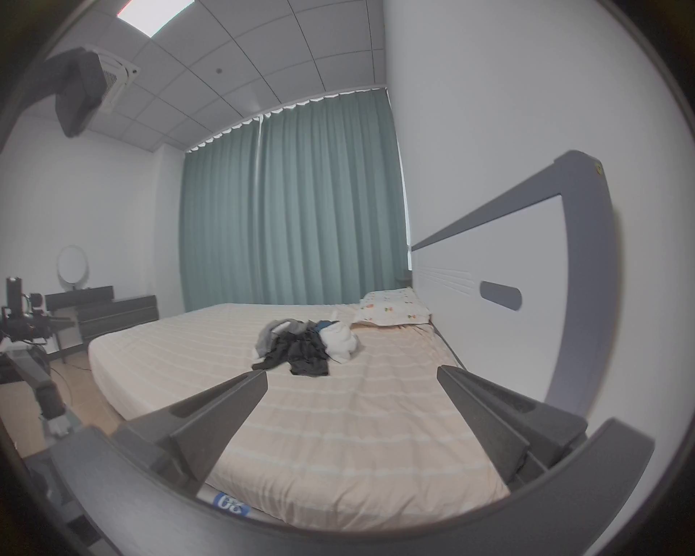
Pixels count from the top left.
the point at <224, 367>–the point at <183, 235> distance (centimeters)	291.7
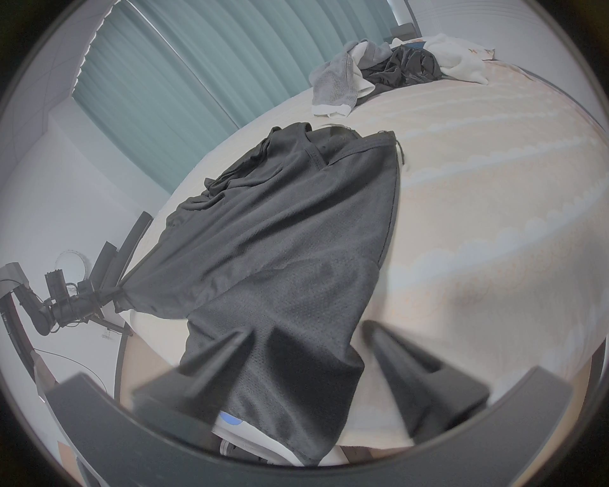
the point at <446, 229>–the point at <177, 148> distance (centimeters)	243.3
